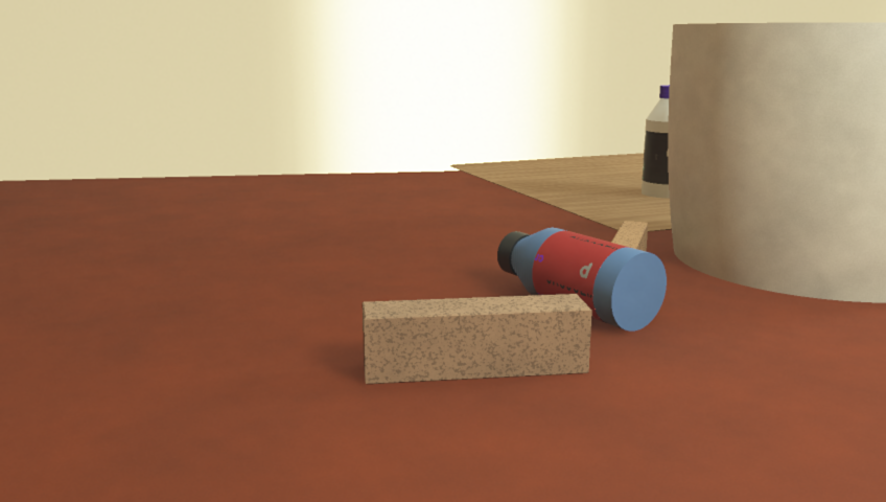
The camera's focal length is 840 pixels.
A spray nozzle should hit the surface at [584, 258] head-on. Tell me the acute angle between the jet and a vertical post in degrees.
46 deg.
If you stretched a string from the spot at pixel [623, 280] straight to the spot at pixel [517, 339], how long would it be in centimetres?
9.3 centimetres.
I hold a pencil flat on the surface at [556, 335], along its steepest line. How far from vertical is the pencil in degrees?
0 deg.
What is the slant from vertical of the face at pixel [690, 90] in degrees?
1 deg.
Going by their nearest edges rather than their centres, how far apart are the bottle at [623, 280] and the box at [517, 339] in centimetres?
3.6 centimetres.
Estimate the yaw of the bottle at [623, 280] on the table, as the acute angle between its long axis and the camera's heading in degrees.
36 deg.
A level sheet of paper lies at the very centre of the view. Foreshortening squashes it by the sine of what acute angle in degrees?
15 deg.
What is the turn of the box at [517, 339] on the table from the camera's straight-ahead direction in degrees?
83 deg.
